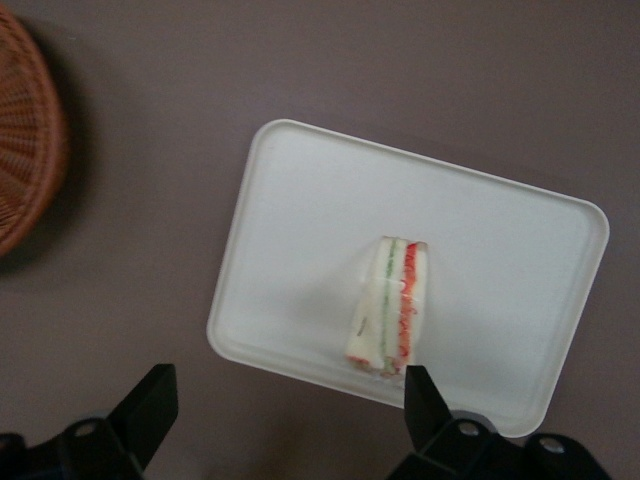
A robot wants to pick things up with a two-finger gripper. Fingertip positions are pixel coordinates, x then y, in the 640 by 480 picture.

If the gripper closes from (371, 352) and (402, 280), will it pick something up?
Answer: No

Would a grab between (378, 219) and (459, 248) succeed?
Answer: No

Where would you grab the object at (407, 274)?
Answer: [[351, 298], [427, 323]]

